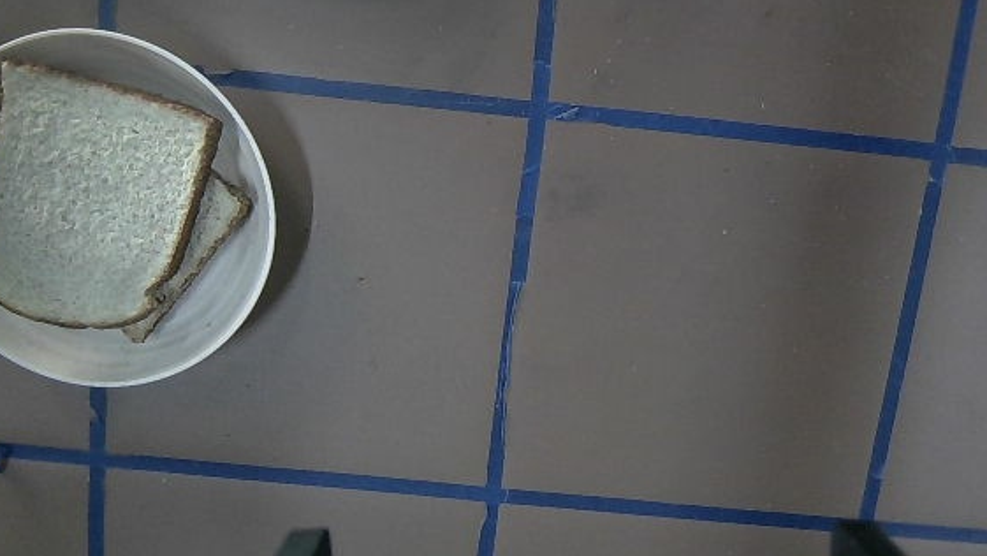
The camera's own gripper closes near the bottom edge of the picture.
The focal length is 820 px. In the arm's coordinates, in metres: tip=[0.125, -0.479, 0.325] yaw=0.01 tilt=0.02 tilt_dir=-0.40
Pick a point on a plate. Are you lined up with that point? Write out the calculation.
Plate: pixel (87, 358)
Spot straight below the gripper: (526, 279)
Gap right in the image ≈ -0.256 m
Gap up in the image ≈ -0.037 m
Image right, in the arm's axes = (cos(yaw), sin(yaw)) = (cos(0.01), sin(0.01)) = (1.000, 0.010)
Image up, in the arm's axes = (-sin(yaw), cos(yaw)) = (-0.010, 1.000)
Move = gap right · image right + gap up · image up = -0.256 · (1.000, 0.010) + (-0.037) · (-0.010, 1.000) = (-0.256, -0.040) m
New position = tip + move = (0.125, -0.479) + (-0.256, -0.040) = (-0.131, -0.519) m
Distance to move = √((-0.256)² + (-0.040)²) = 0.259 m
Lined up (within 0.02 m)? 0.259 ≥ 0.02, so no
